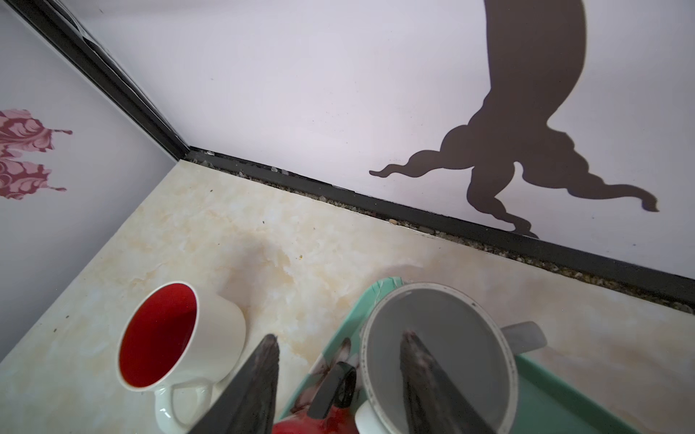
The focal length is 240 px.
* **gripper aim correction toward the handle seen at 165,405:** left: 5.7 inches, down: 5.5 inches
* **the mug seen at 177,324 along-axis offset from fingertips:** 4.7 inches
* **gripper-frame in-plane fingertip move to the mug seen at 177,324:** left: 6.9 inches, down: 5.3 inches
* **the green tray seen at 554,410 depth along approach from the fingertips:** 1.6 inches
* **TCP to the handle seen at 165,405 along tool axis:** 1.9 inches
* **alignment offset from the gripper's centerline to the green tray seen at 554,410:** right: 6.4 inches, down: 4.8 inches
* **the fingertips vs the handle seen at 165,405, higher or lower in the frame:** higher
